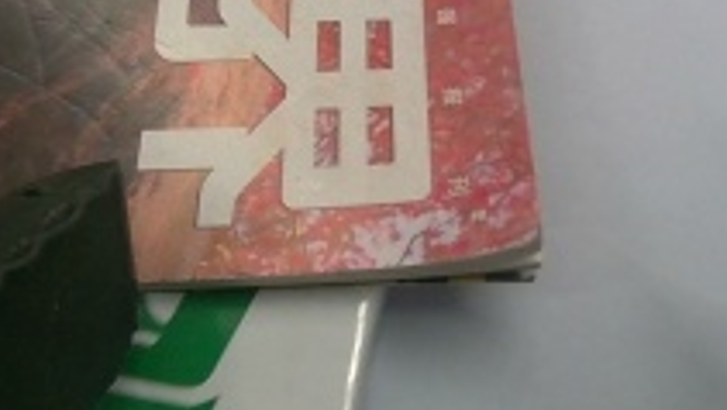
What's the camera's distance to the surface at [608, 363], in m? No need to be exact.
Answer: 0.12
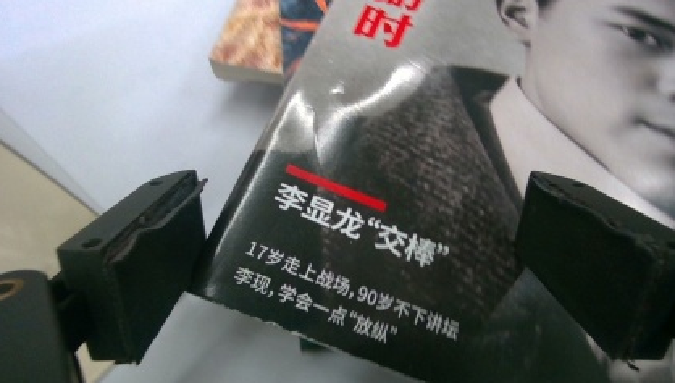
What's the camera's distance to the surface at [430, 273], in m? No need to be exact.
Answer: 0.09
